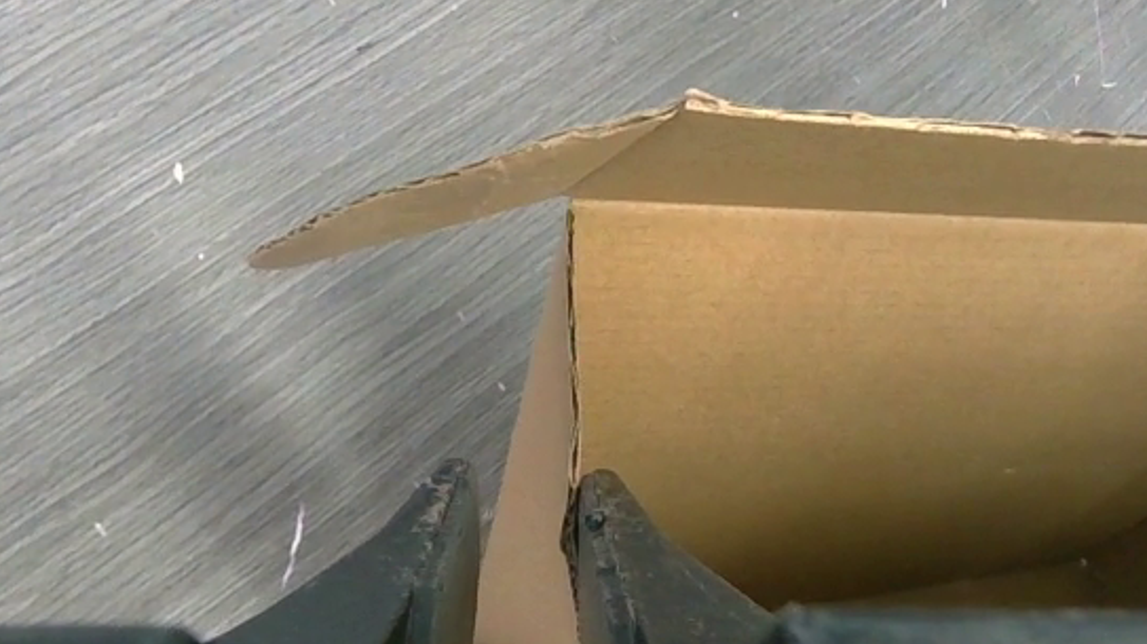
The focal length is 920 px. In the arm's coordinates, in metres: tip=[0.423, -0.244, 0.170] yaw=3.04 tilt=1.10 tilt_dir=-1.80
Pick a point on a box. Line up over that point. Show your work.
Box: at (966, 364)
Going straight down, the gripper lands at: (406, 520)
Error right in the image: about 0.108 m
Error up in the image: about 0.029 m
Image right, in the arm's axes = (cos(yaw), sin(yaw)) = (cos(3.04), sin(3.04)) = (-0.995, 0.101)
Image up, in the arm's axes = (-sin(yaw), cos(yaw)) = (-0.101, -0.995)
Move = error right * image right + error up * image up = 0.108 * (-0.995, 0.101) + 0.029 * (-0.101, -0.995) = (-0.110, -0.018) m
Goal = tip + move = (0.423, -0.244) + (-0.110, -0.018) = (0.313, -0.262) m
Length of the move = sqrt((-0.110)^2 + (-0.018)^2) = 0.111 m
Lined up before the move (within 0.02 m)? 0.111 >= 0.02, so no
